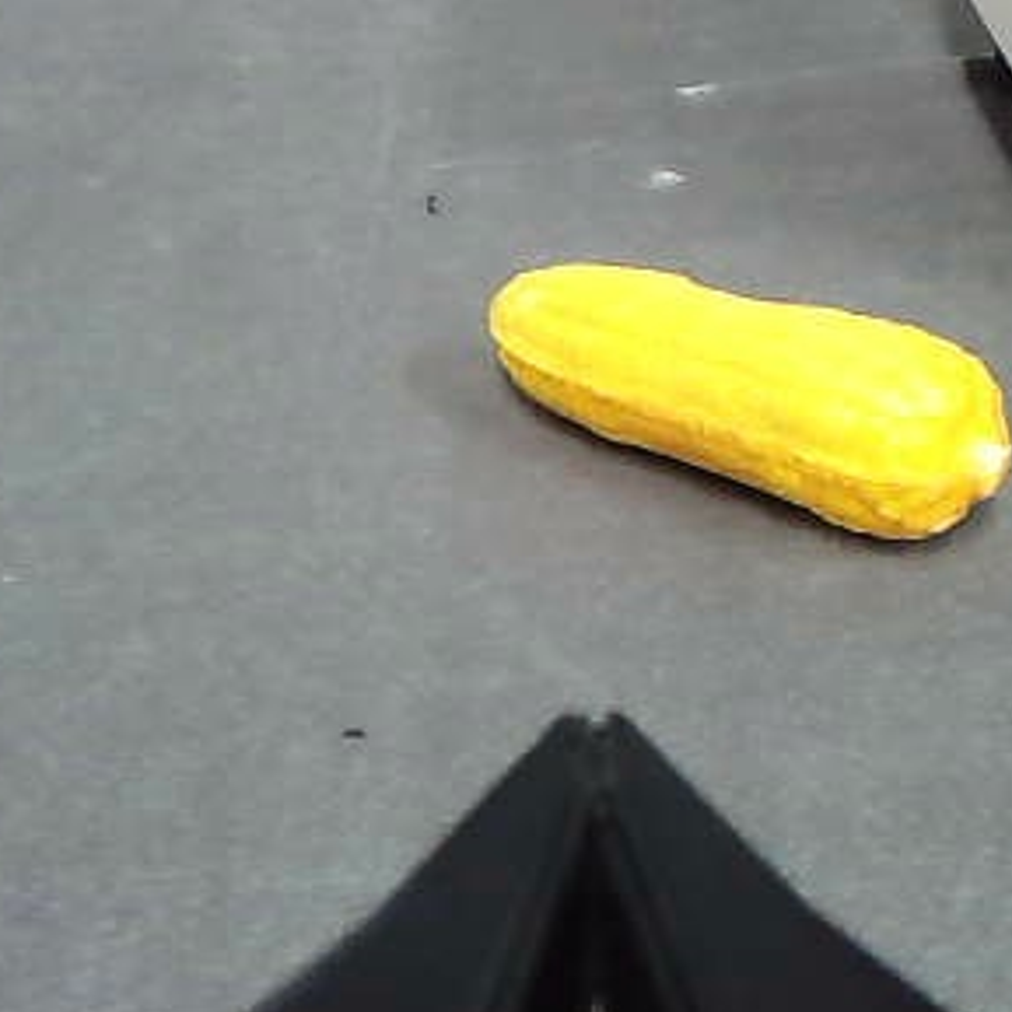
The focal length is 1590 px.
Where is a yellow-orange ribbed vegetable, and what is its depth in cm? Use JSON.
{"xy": [863, 418], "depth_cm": 32.8}
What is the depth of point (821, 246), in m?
0.477
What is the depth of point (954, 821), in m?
0.283
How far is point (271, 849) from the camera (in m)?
0.285
